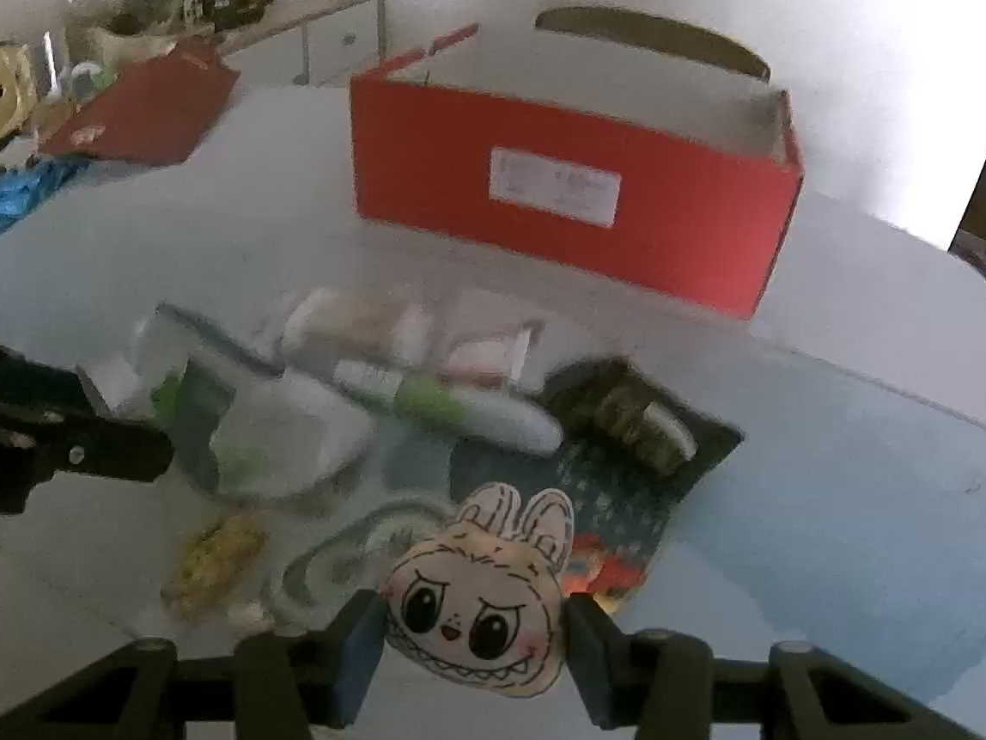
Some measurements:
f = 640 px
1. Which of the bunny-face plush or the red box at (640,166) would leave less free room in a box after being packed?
The red box.
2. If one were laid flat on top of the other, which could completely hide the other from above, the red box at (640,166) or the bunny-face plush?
The red box.
